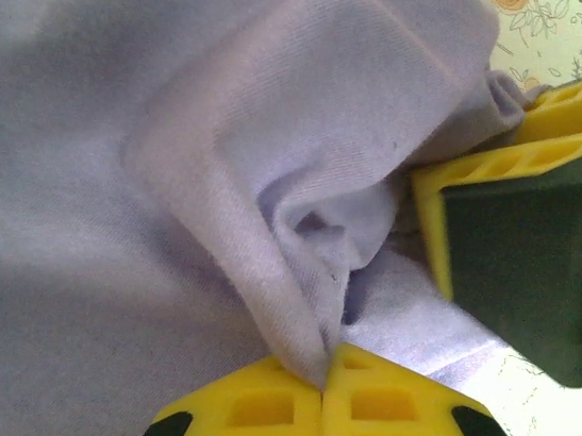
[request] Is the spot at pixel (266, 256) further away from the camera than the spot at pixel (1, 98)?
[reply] no
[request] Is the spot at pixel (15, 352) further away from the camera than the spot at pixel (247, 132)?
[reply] yes
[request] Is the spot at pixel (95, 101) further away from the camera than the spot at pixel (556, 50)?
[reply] no
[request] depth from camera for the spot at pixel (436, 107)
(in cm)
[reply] 9.6 centimetres
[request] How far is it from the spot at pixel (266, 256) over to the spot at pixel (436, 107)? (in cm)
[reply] 5.6 centimetres
